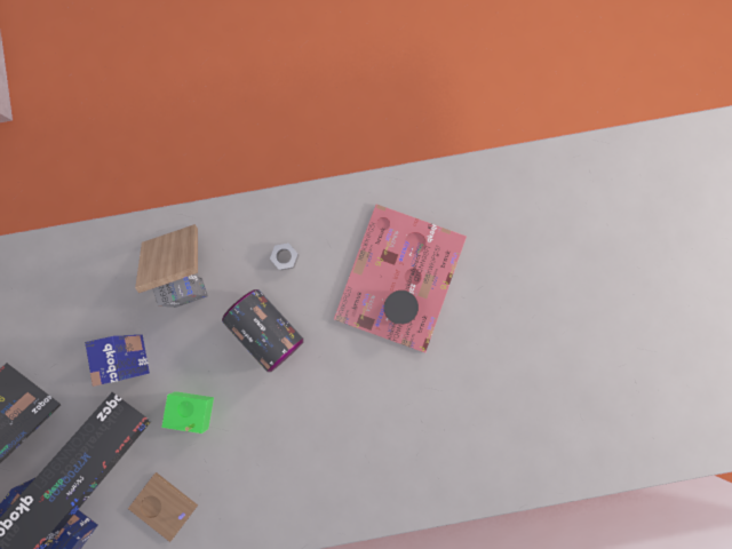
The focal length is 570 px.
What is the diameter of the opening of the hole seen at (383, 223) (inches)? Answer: ~0.9 in
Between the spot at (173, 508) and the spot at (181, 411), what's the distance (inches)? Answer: ~6.0 in
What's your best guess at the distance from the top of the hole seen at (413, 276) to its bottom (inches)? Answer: ~0.3 in
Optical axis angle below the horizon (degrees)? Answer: ~85°
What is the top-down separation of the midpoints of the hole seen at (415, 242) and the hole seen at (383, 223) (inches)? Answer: ~2.3 in
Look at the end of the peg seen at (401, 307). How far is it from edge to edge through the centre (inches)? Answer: ~2.1 in
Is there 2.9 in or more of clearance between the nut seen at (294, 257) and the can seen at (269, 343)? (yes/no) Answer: No
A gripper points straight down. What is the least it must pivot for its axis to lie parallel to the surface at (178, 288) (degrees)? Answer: ~90°
